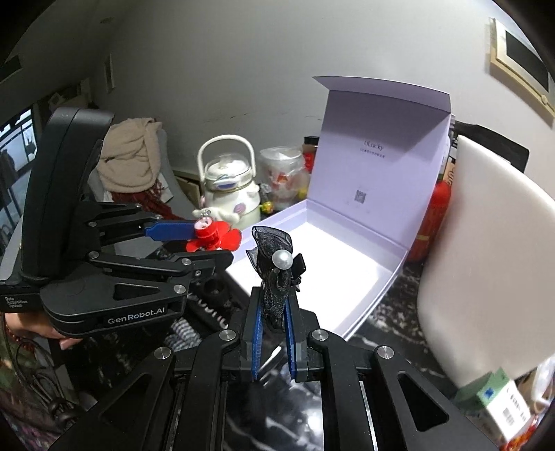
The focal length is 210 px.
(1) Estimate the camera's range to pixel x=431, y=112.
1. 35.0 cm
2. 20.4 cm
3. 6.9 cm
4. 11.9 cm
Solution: 2
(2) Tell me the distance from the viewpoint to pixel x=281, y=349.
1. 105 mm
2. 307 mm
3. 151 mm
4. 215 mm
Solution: 4
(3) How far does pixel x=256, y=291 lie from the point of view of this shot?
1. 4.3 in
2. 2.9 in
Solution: 1
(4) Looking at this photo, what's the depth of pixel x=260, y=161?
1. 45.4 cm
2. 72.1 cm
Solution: 1
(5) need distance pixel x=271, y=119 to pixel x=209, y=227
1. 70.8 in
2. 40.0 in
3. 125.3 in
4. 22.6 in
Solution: 4
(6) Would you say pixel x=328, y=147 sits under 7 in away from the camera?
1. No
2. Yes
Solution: 1
